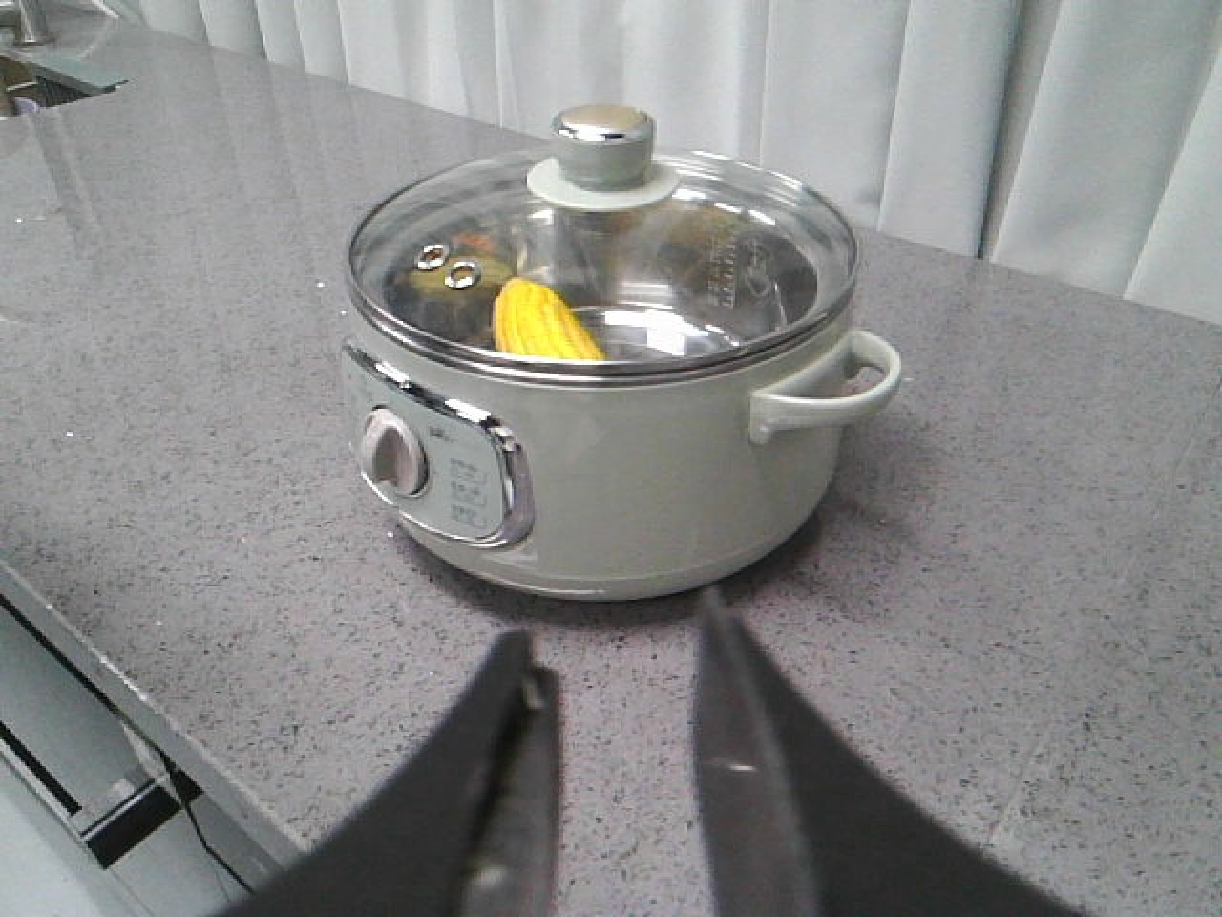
* **the lid knob at (600, 142) width (real):** 4.4 centimetres
